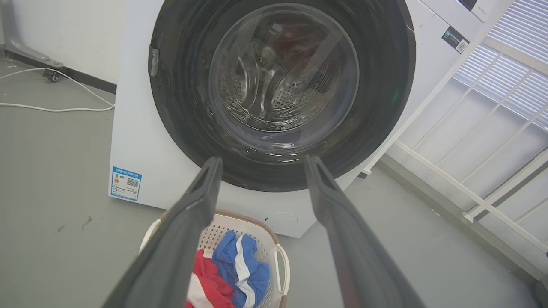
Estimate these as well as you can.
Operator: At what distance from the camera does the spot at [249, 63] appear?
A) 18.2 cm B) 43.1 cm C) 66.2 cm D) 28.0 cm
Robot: B
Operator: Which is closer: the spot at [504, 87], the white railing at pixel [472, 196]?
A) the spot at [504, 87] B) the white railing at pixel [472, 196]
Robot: A
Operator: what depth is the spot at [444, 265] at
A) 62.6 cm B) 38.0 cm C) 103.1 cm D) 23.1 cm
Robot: C
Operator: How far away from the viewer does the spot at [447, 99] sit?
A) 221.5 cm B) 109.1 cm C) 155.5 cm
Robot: C
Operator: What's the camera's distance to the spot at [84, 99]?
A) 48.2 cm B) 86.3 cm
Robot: B
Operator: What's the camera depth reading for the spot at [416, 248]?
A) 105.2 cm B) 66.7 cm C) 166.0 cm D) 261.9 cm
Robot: A
